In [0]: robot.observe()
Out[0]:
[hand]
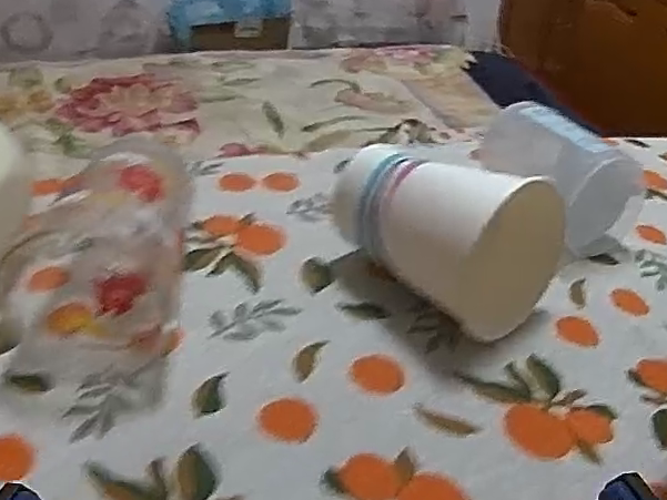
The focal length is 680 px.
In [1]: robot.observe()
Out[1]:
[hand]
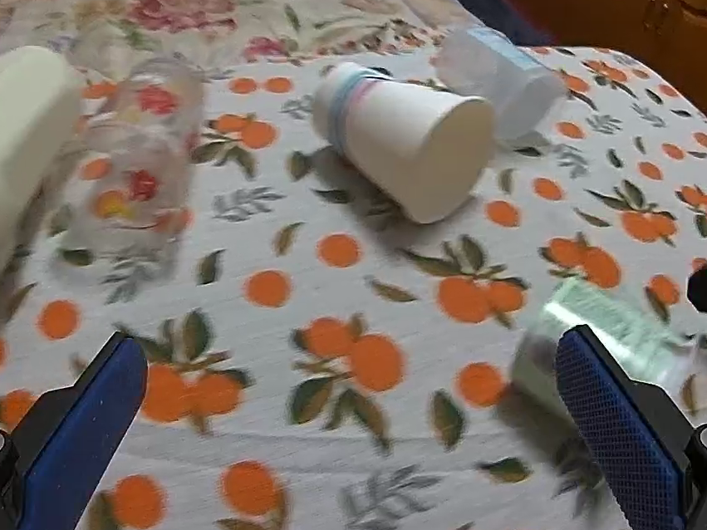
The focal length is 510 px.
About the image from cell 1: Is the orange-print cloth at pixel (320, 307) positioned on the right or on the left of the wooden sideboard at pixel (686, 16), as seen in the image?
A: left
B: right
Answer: A
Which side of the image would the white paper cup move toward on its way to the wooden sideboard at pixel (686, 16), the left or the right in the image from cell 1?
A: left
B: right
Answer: B
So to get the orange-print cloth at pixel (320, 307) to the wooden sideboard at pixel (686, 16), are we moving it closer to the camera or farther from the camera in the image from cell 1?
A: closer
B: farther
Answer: B
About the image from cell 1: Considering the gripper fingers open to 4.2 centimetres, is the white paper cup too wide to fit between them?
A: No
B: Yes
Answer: B
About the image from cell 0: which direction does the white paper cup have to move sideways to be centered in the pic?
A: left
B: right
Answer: A
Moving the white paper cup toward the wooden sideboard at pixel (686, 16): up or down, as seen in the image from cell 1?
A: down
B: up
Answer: B
